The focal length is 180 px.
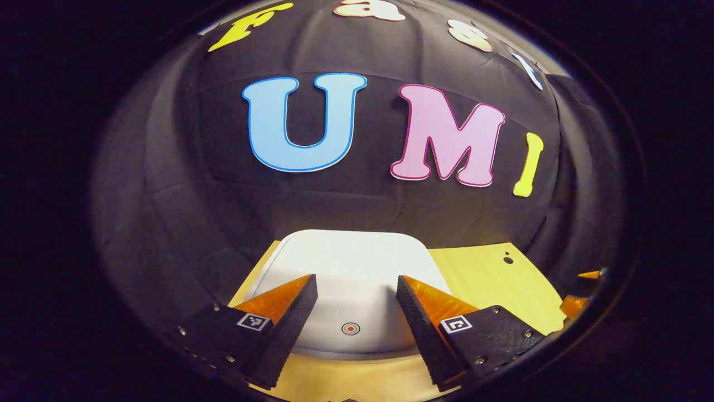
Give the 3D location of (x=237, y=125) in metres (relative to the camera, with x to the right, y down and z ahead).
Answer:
(-0.347, -0.262, 0.380)

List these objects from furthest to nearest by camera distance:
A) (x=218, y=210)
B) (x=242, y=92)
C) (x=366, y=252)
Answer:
(x=218, y=210) > (x=242, y=92) > (x=366, y=252)

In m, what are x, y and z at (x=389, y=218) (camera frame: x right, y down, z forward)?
(0.101, 0.044, 0.559)

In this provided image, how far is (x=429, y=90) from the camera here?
35.1cm

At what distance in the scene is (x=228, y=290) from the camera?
661 mm

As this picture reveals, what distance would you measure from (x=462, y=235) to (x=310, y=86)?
0.757 metres

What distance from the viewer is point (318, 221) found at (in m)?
0.566

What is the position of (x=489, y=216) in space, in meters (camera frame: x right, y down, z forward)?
(0.512, 0.046, 0.556)

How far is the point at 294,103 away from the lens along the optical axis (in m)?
0.367

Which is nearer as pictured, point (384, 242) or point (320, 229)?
point (384, 242)

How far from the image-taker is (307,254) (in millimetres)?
219

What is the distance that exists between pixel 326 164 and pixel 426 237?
445 millimetres

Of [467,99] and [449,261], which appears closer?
[467,99]

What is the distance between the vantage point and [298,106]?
375 mm

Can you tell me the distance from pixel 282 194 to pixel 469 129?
603mm

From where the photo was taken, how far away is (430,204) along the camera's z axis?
1.745 ft

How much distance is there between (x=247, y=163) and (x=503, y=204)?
0.909 meters

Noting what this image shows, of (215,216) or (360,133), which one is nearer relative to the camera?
(360,133)

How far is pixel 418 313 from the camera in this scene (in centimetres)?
9.0

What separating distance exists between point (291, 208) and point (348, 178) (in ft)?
0.695

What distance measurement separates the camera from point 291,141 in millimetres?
420

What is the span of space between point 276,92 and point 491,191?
2.481 ft

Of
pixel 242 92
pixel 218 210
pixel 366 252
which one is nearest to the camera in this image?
pixel 366 252
